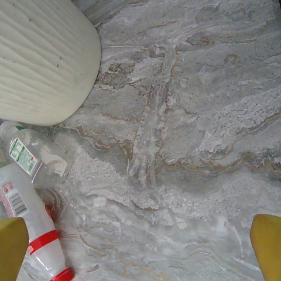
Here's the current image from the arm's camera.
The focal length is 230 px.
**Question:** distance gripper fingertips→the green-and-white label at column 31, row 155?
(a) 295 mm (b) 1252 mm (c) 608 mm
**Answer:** (a)

